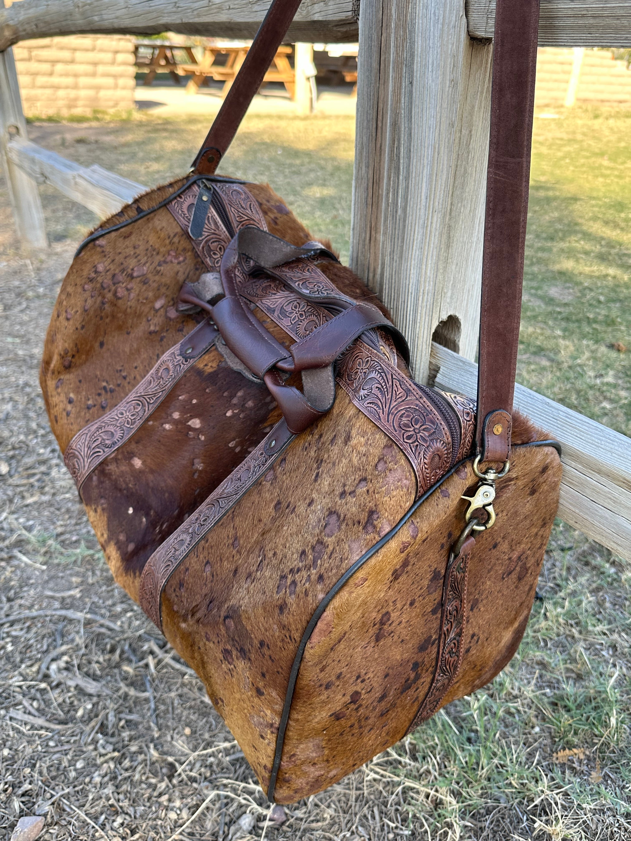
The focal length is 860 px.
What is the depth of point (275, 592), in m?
0.746
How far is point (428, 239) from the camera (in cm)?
90.6
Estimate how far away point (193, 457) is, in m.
0.917
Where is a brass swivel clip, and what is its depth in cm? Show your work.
Position in the image: (485, 494)
Endpoints: (476, 531), (490, 467)
Apparent span = sqrt((490 - 476)**2 + (531 - 467)**2) = 66 px
True span ~ 5.5 cm
Distance = focal length * true span / apparent span = 860 * 5.5 / 66 = 71.7 cm
